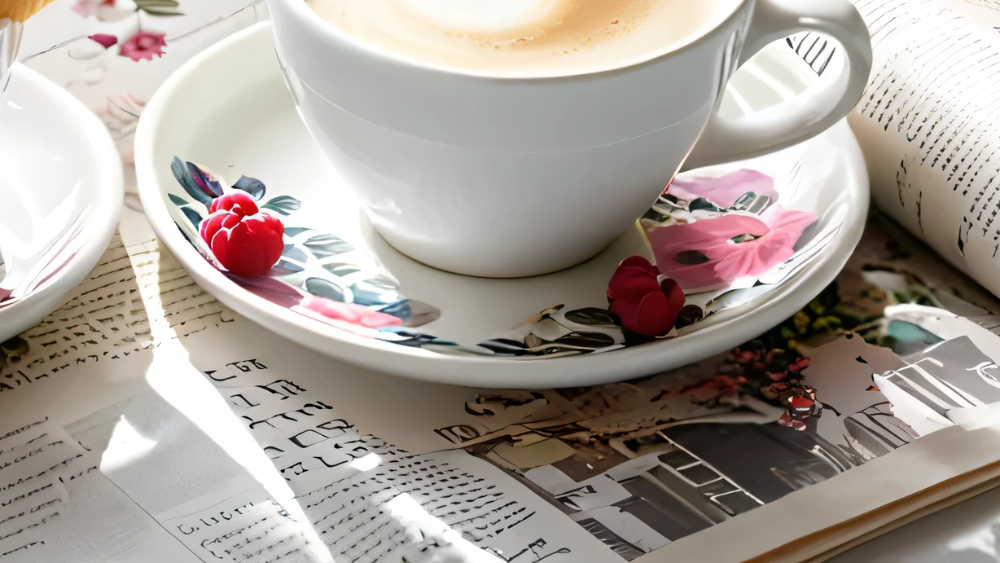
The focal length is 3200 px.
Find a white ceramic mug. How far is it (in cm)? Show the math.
Pixel: (542, 128)
Opposite edges: (293, 88), (866, 71)
Apparent size = sqrt((866 - 293)**2 + (88 - 71)**2) = 573 px
Real size ~ 11.8 cm
Depth = focal length * real size / apparent size = 3200 * 11.8 / 573 = 65.9 cm
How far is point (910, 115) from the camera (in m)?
0.72
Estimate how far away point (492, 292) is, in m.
0.68
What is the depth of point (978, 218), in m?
0.69
